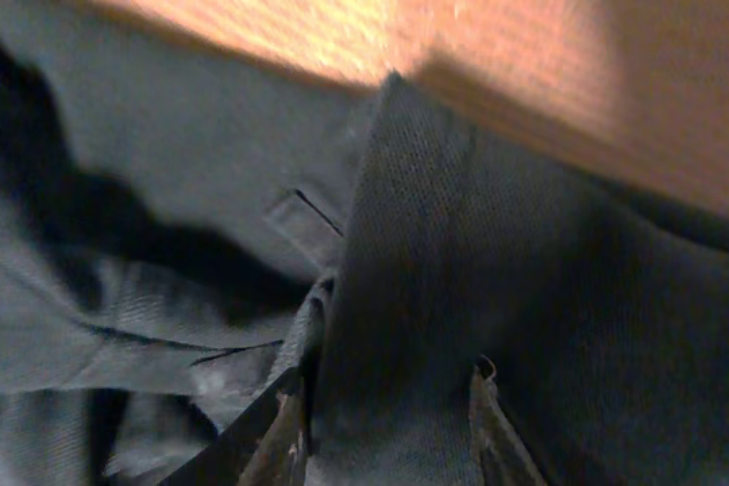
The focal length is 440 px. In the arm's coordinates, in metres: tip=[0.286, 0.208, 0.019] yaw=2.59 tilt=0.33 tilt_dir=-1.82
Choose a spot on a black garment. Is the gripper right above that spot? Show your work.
Black garment: at (181, 182)
Spot straight below the gripper: (387, 392)
Error right in the image: about -0.054 m
Error up in the image: about 0.046 m
Image right, in the arm's axes = (cos(yaw), sin(yaw)) = (cos(2.59), sin(2.59)) = (-0.852, 0.524)
Image up, in the arm's axes = (-sin(yaw), cos(yaw)) = (-0.524, -0.852)
Move = error right * image right + error up * image up = -0.054 * (-0.852, 0.524) + 0.046 * (-0.524, -0.852) = (0.022, -0.067) m
New position = tip + move = (0.286, 0.208) + (0.022, -0.067) = (0.308, 0.141) m
Distance to move = sqrt(0.022^2 + (-0.067)^2) = 0.071 m
Lined up (within 0.02 m)? 0.071 >= 0.02, so no
